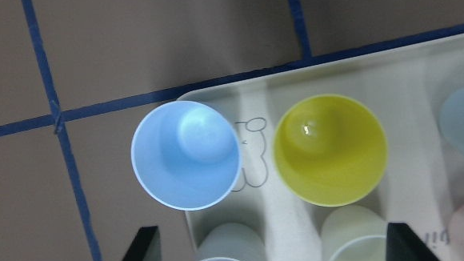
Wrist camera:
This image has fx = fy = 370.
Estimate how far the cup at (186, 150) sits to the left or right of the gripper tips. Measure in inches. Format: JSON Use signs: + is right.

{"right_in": -2.5}

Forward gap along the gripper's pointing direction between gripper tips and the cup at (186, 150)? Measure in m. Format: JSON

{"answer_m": 0.167}

